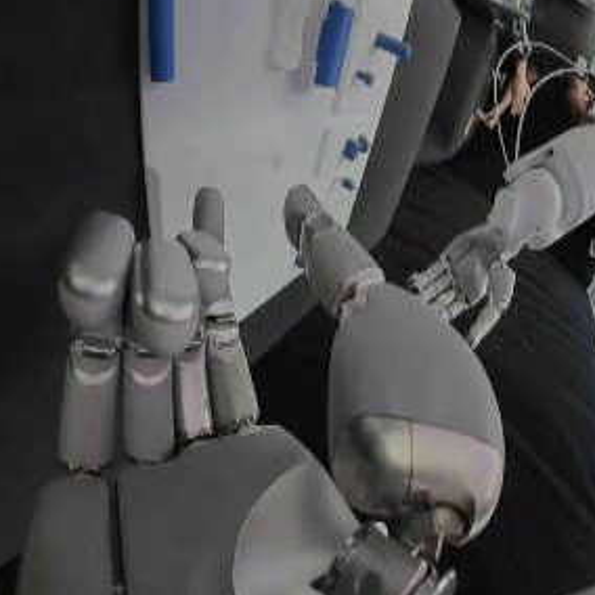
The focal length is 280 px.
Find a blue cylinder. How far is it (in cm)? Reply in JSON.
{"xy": [336, 28], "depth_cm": 19.1}
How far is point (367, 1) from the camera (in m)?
0.231
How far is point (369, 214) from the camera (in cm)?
62.9
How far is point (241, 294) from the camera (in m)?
0.349
